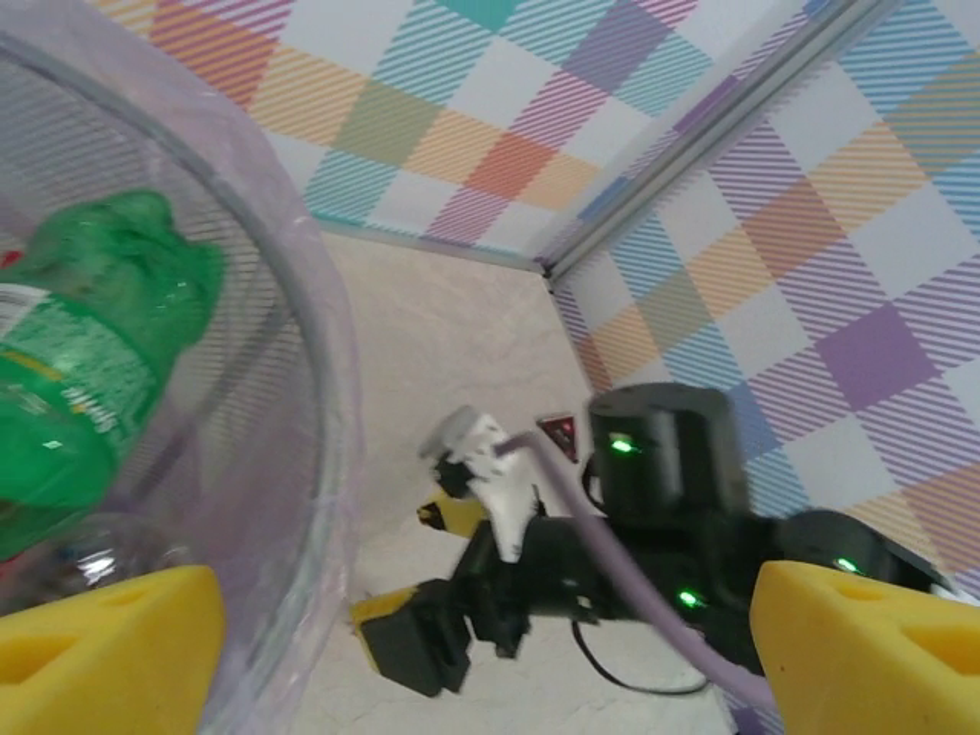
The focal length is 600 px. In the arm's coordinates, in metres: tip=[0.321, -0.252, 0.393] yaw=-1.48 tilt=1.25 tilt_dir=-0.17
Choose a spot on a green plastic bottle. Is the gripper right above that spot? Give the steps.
Green plastic bottle: pixel (91, 385)
Spot straight below the gripper: (260, 701)
Error right in the picture ~ -0.064 m
Error up in the picture ~ 0.068 m
Picture right, in the arm's axes = (cos(yaw), sin(yaw)) = (cos(-1.48), sin(-1.48)) = (0.091, -0.996)
Picture up, in the arm's axes = (-sin(yaw), cos(yaw)) = (0.996, 0.091)
Move = error right * picture right + error up * picture up = -0.064 * (0.091, -0.996) + 0.068 * (0.996, 0.091) = (0.062, 0.070) m
Target = tip + move = (0.321, -0.252) + (0.062, 0.070) = (0.383, -0.182) m
Length of the move = sqrt(0.062**2 + 0.070**2) = 0.094 m
Lined up (within 0.02 m)? 0.094 >= 0.02, so no
